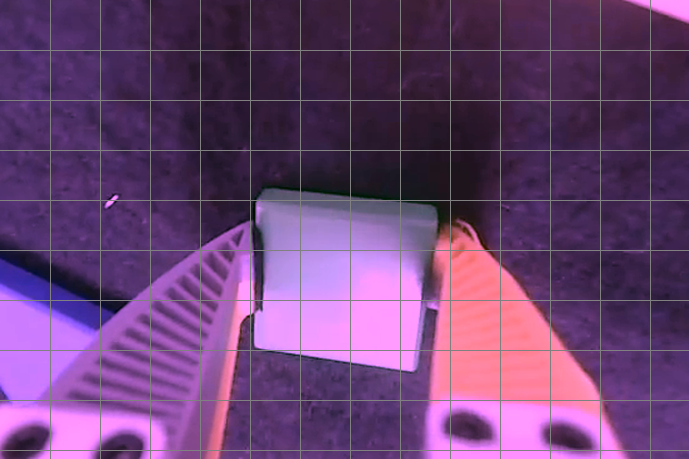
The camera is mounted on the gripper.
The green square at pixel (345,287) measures 36mm across.
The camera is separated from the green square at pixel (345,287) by 128mm.
